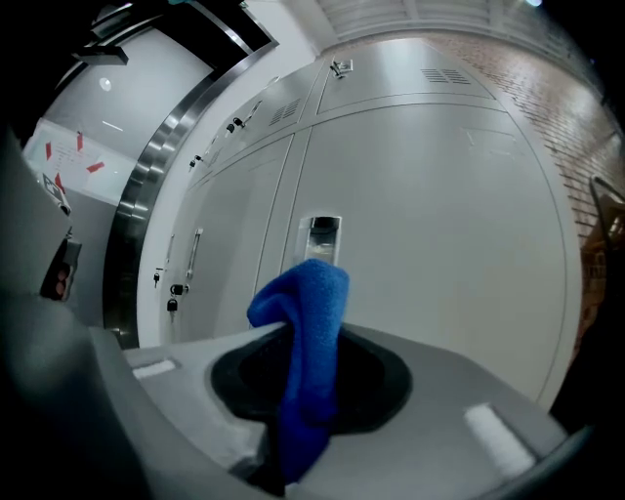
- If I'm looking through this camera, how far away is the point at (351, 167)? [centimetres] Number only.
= 14
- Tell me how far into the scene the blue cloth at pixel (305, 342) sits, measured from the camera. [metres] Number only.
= 0.09
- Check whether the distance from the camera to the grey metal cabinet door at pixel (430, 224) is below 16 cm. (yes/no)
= yes
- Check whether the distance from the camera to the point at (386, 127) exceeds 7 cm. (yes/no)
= yes
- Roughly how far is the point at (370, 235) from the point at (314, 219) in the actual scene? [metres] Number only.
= 0.06
